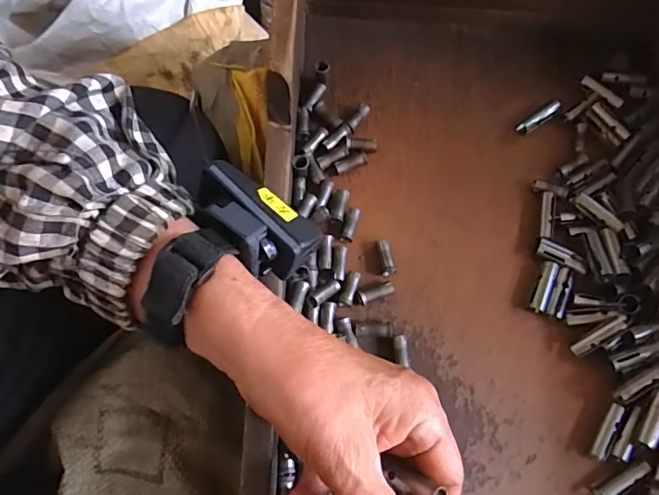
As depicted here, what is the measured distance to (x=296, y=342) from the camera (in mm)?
211

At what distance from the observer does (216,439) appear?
31.7cm

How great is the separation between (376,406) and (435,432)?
3.2 cm

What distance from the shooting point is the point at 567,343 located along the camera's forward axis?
0.334 metres

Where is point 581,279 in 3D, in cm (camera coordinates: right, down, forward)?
(17.7, 2.2, 34.2)

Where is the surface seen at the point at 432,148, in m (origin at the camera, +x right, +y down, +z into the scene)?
(0.081, -0.078, 0.383)

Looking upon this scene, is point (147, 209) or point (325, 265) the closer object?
point (147, 209)

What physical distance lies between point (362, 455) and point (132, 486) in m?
0.184

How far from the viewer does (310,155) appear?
365 mm

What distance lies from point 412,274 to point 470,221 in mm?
62

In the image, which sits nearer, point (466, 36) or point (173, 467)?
point (173, 467)

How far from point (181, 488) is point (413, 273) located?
8.11 inches

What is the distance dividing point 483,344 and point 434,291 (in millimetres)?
49

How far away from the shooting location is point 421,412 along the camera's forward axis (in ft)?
0.711

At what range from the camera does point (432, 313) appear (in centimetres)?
34.1

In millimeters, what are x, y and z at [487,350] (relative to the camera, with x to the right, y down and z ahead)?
(108, 70, 334)

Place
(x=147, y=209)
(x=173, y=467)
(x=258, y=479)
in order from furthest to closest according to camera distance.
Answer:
(x=173, y=467) → (x=258, y=479) → (x=147, y=209)

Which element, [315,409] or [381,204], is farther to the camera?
[381,204]

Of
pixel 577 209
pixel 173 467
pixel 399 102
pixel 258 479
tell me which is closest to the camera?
pixel 258 479

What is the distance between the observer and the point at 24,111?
0.753ft

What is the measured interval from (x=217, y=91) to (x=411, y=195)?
208mm

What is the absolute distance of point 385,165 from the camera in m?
0.379

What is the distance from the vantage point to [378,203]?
1.206ft
